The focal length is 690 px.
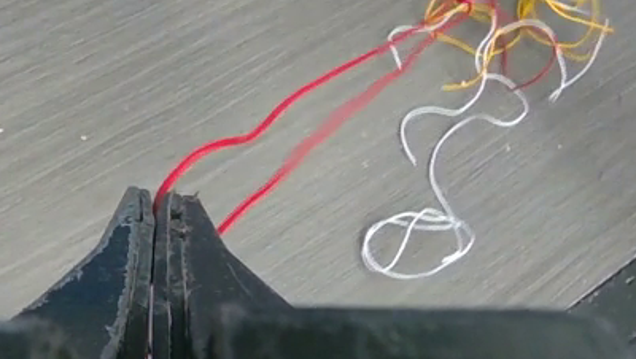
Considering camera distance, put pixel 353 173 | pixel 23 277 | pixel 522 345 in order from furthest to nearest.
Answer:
1. pixel 353 173
2. pixel 23 277
3. pixel 522 345

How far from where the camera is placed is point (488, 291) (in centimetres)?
56.5

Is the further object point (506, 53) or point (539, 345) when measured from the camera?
point (506, 53)

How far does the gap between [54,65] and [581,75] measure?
440mm

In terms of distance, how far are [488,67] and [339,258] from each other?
209mm

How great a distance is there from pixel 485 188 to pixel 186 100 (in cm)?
24.7

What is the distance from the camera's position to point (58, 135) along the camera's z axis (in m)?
0.443

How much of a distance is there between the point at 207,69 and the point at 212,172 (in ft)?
0.250

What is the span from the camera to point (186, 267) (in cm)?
9.7

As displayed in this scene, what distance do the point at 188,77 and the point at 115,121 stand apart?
64 millimetres

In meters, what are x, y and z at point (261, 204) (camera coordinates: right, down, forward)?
(-0.042, 0.017, 0.498)

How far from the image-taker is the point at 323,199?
0.518 metres

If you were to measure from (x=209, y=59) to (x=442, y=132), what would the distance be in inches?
7.68

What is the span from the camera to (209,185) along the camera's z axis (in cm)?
48.3

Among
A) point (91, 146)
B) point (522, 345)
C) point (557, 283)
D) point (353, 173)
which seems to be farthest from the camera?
point (557, 283)

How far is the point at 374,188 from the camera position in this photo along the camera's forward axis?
53.7cm

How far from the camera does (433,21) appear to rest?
0.580 meters

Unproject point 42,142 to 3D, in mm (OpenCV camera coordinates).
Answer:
(-185, -24, 438)

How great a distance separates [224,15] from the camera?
1.657 ft

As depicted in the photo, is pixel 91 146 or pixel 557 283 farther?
pixel 557 283

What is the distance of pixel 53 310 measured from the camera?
8.0cm

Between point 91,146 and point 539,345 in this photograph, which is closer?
point 539,345

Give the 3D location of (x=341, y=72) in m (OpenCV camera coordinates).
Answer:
(0.016, -0.083, 0.539)
